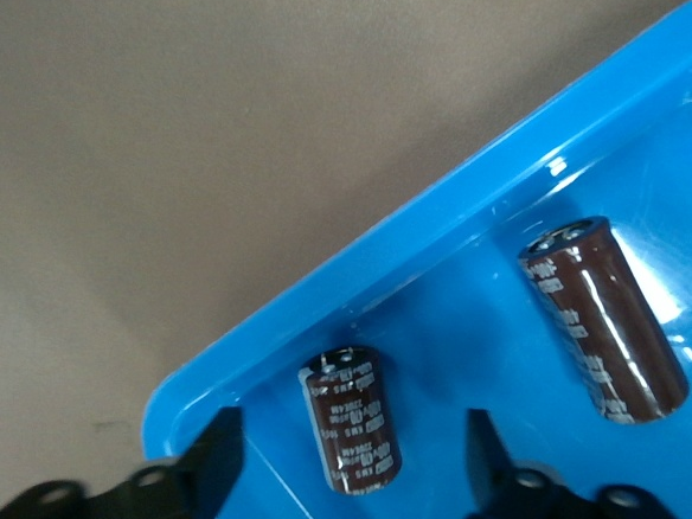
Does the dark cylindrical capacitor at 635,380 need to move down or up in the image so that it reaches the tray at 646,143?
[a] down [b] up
[b] up
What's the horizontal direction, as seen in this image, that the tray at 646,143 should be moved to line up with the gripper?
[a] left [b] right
[a] left
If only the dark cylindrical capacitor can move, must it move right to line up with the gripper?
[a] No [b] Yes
[a] No
